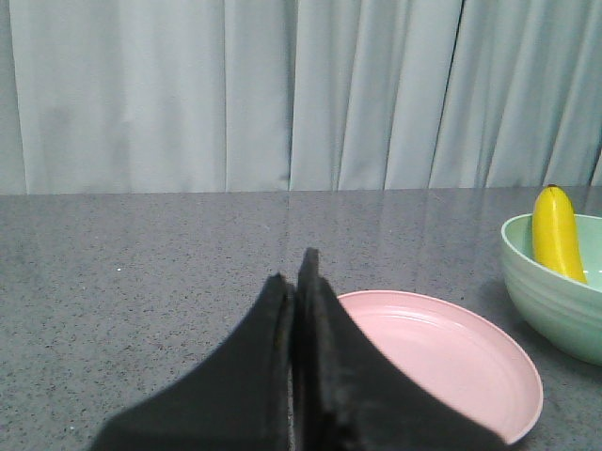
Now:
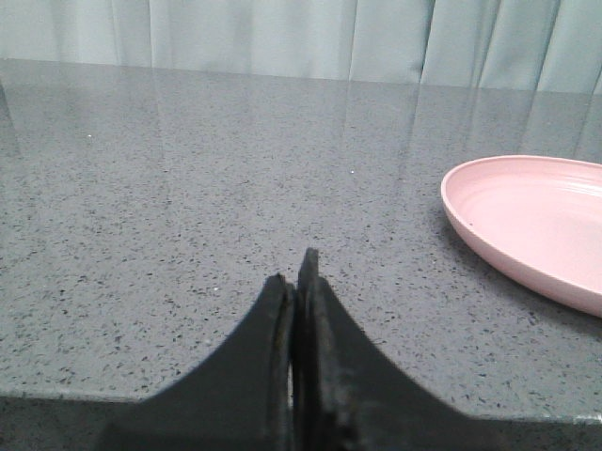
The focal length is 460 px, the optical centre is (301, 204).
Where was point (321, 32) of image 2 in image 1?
[196, 150]
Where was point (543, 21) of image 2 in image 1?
[382, 133]
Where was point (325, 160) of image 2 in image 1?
[202, 302]
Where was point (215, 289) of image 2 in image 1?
out of view
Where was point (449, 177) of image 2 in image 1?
hidden
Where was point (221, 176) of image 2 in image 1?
[103, 339]
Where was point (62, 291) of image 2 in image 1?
out of view
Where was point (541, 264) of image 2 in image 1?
hidden
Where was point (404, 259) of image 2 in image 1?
hidden
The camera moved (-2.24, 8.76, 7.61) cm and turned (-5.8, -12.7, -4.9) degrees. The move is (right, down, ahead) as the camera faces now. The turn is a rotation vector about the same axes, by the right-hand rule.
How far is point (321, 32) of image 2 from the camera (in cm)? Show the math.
In image 1: (196, 150)
Lens distortion: small
Corrected for the turn = (196, 150) rotated by (5.8, 12.7, 4.9) degrees = (306, 99)
Shift in y = 99 - 32 = 67 px
Pixels from centre = 99 - 204 = -105 px
Depth = (focal length * move down - pixels from centre * move ahead) / shift = (460 * 8.76 - (-105) * 7.61) / 67 = (4029.6 - (-799.05)) / 67 = 4828.65 / 67 = 72.1 cm
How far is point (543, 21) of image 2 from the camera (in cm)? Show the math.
In image 1: (382, 133)
Lens distortion: small
Corrected for the turn = (382, 133) rotated by (5.8, 12.7, 4.9) degrees = (505, 90)
Shift in y = 90 - 21 = 69 px
Pixels from centre = 90 - 204 = -114 px
Depth = (focal length * move down - pixels from centre * move ahead) / shift = (460 * 8.76 - (-114) * 7.61) / 69 = (4029.6 - (-867.54)) / 69 = 4897.14 / 69 = 71.0 cm
